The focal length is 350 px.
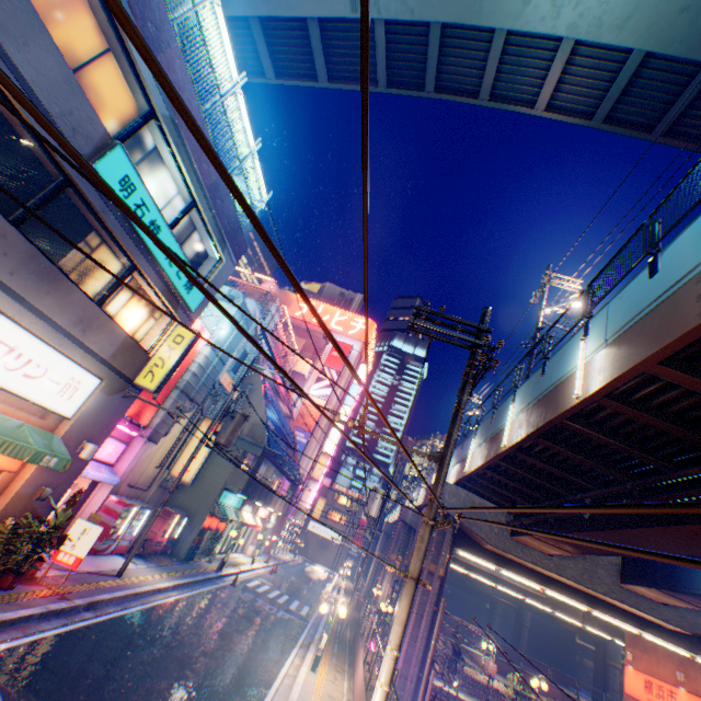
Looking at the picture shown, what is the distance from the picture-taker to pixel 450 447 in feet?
22.1

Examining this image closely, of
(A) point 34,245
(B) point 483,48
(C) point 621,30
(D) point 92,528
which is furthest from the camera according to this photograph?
(B) point 483,48

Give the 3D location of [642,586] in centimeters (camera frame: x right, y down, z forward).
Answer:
(1355, 1095, 1627)

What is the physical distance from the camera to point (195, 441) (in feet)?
61.1

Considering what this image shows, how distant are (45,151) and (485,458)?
1693 centimetres

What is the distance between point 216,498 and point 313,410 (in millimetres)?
24345

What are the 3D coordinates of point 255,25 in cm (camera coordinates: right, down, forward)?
(-498, -1708, 1844)

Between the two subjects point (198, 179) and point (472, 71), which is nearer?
point (198, 179)

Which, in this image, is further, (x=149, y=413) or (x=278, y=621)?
(x=278, y=621)

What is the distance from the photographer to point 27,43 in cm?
629

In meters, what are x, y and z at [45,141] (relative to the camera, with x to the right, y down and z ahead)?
(-2.42, -1.66, 2.78)

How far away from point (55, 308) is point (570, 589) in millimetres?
25338

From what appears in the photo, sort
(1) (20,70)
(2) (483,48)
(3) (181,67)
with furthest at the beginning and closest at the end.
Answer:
(2) (483,48)
(3) (181,67)
(1) (20,70)

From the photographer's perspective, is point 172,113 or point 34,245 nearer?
point 34,245

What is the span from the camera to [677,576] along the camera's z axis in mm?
14617

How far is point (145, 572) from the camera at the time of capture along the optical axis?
1460 centimetres

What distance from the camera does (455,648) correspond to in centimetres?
2041

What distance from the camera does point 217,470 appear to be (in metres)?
21.7

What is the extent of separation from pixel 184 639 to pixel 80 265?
1162cm

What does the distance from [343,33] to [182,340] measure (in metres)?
17.2

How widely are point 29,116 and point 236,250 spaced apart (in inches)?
303

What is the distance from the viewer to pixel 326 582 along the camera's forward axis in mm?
39906

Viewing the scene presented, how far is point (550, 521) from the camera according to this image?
1489cm
